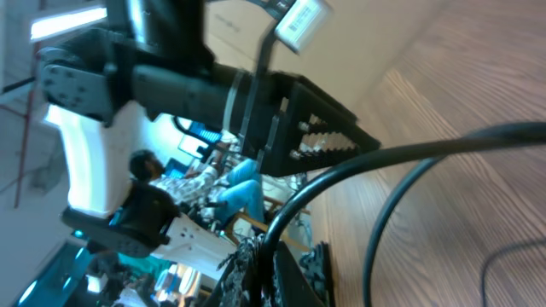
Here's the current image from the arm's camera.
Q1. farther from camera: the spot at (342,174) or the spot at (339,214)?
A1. the spot at (339,214)

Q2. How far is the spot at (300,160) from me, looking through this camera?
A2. 197 mm

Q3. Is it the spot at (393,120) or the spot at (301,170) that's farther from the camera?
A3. the spot at (393,120)

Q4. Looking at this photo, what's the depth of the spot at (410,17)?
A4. 748 mm

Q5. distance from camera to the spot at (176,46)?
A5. 205 mm

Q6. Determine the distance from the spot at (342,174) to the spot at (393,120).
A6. 663 mm

